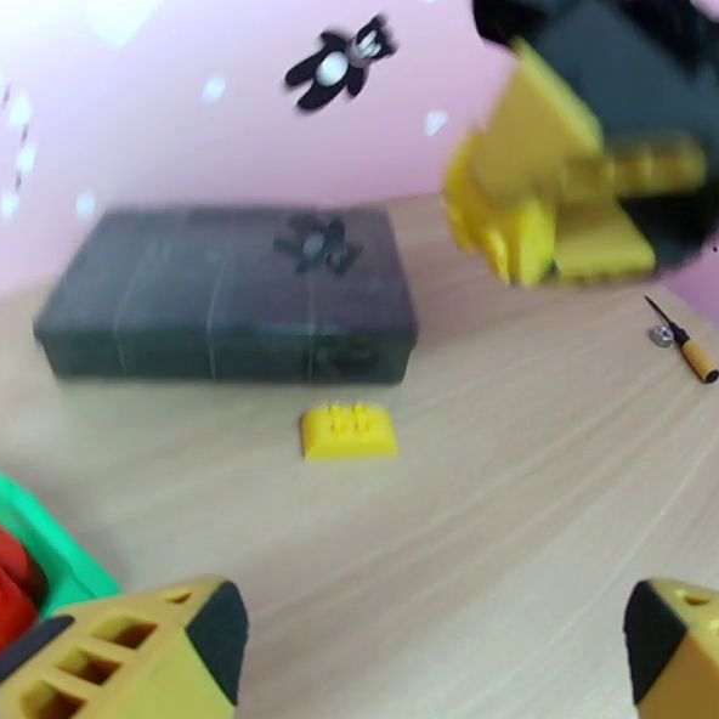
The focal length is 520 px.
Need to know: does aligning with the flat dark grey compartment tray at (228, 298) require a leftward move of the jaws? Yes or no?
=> Yes
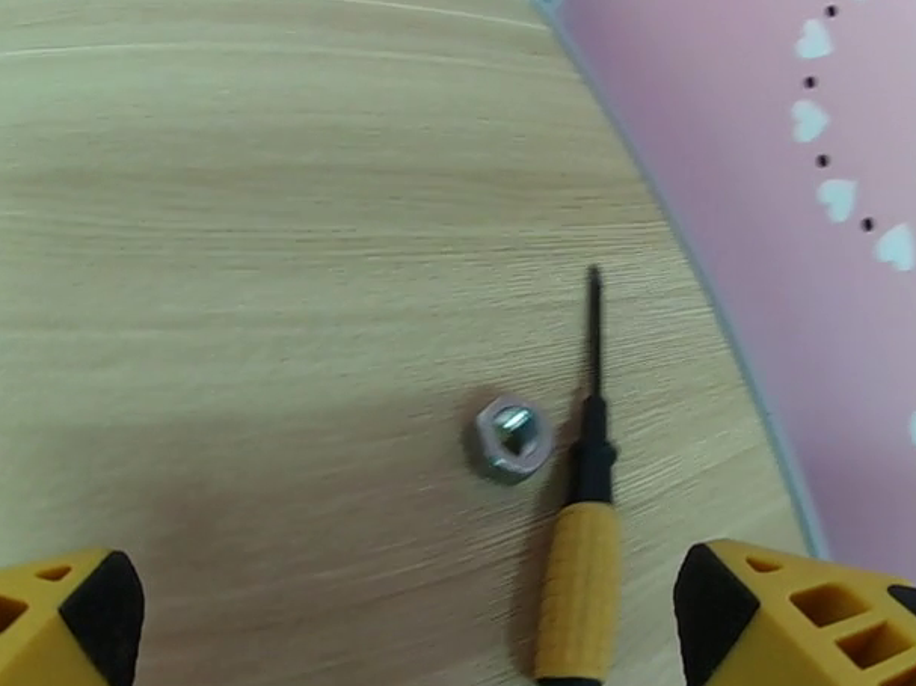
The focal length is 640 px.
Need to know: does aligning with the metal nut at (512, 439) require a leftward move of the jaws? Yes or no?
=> No
